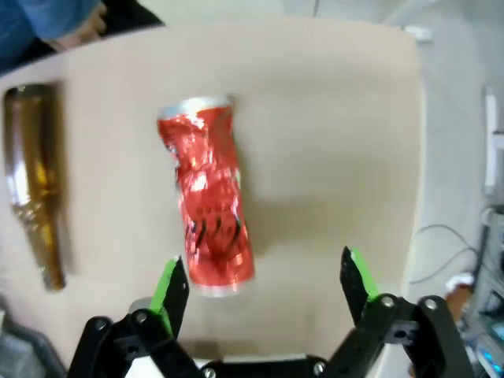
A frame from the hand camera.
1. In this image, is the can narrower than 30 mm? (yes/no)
No
